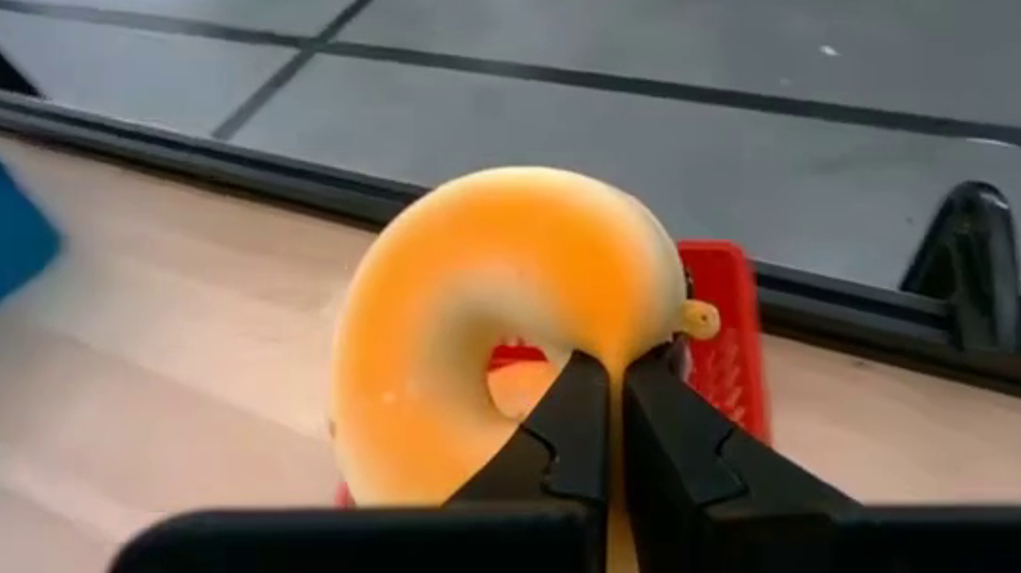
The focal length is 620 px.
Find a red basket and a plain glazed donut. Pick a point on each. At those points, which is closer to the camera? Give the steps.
Red basket: pixel (725, 370), depth ≈ 18.4 cm
Plain glazed donut: pixel (528, 255), depth ≈ 10.9 cm
Depths: 10.9 < 18.4
Closer to the camera: plain glazed donut
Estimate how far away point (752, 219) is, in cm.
131.5
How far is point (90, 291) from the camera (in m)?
0.301
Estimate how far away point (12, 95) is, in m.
0.400
